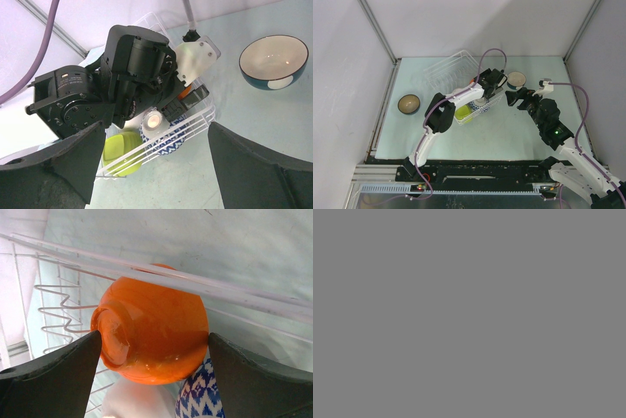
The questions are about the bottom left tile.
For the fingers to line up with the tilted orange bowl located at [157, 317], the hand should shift 0.3cm right.
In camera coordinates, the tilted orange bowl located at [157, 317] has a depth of 12.8cm.
